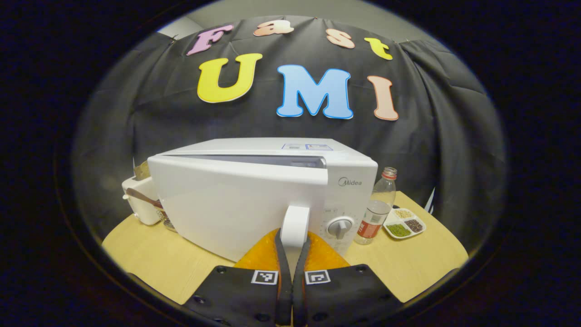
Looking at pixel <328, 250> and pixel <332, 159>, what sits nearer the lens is pixel <328, 250>.
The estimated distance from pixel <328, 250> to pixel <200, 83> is 34 inches.
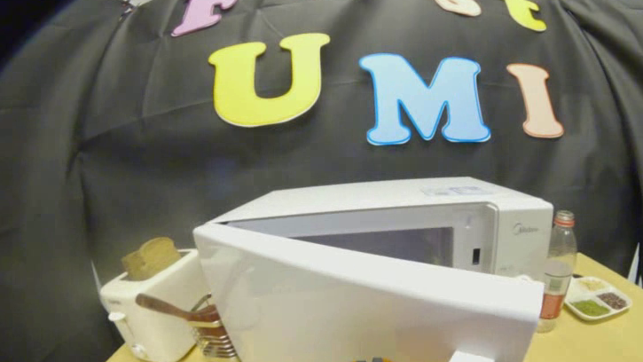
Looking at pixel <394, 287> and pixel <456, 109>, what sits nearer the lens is pixel <394, 287>.
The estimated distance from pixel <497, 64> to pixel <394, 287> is 38 inches.
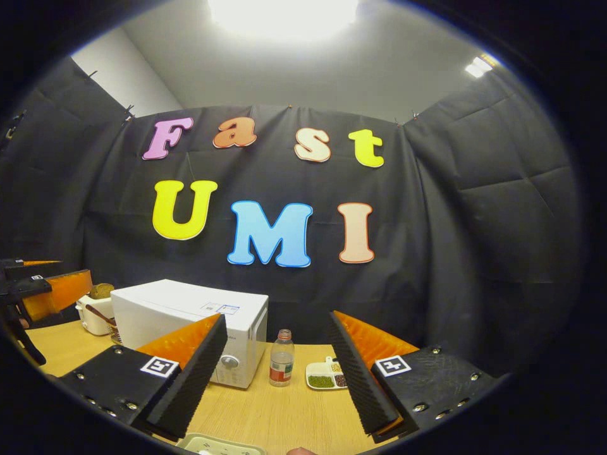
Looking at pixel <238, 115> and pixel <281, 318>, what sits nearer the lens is pixel <281, 318>.
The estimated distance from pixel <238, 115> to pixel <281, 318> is 47 inches.
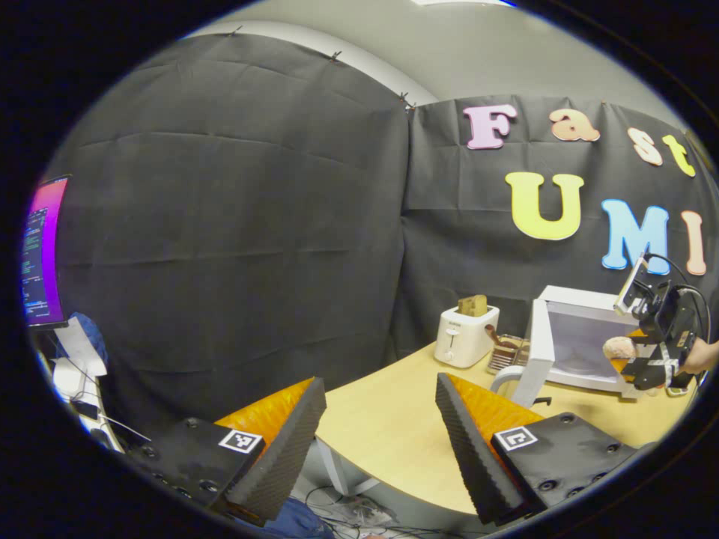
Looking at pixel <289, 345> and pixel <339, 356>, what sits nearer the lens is pixel <289, 345>.
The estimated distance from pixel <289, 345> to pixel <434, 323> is 27 inches.
